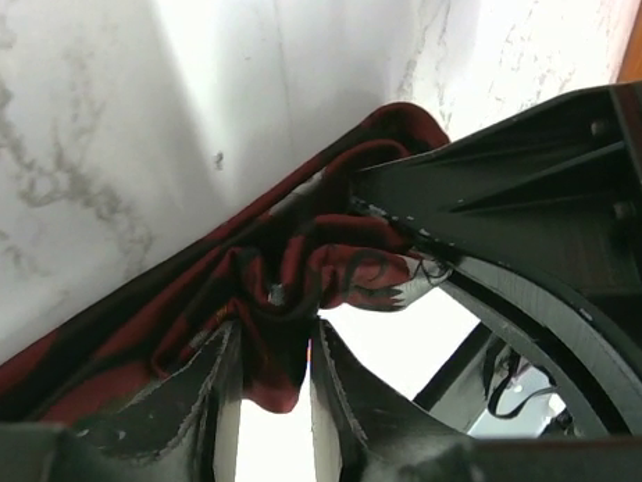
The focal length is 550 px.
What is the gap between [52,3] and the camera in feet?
0.317

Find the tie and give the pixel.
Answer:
(292, 268)

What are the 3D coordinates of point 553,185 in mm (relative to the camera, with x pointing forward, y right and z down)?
(150, 62, -15)

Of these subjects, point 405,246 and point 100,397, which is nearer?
point 100,397

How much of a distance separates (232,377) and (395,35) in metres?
0.123

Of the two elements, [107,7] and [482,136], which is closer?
[107,7]

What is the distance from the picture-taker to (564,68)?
0.322 metres

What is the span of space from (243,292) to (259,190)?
0.101 ft

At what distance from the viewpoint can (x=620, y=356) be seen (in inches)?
4.37

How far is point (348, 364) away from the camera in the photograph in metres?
0.108

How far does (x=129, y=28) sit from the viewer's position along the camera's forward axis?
110mm

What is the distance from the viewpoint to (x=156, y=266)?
140 mm

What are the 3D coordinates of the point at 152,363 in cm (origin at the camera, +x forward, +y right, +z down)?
(13.9, -4.5, 3.2)

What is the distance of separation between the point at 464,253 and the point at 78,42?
10.5 centimetres

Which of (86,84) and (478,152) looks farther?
(478,152)

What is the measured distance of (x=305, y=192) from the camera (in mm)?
172

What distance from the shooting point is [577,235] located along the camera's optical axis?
14.4 centimetres

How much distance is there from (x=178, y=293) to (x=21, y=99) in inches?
2.46
